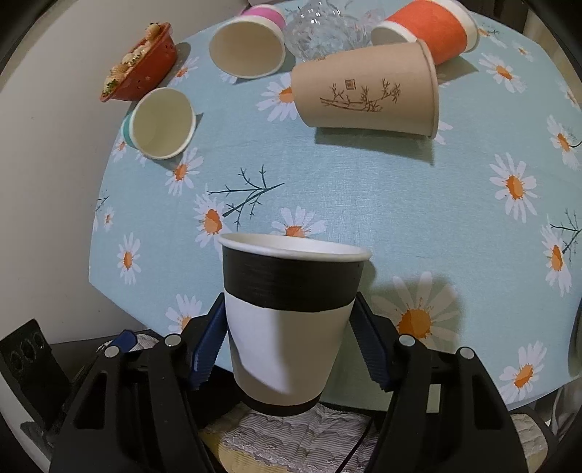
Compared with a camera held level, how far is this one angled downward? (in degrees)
69°
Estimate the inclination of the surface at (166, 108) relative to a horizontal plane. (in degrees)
86°
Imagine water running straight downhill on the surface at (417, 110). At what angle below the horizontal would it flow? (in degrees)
70°
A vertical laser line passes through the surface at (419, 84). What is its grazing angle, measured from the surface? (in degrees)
51°
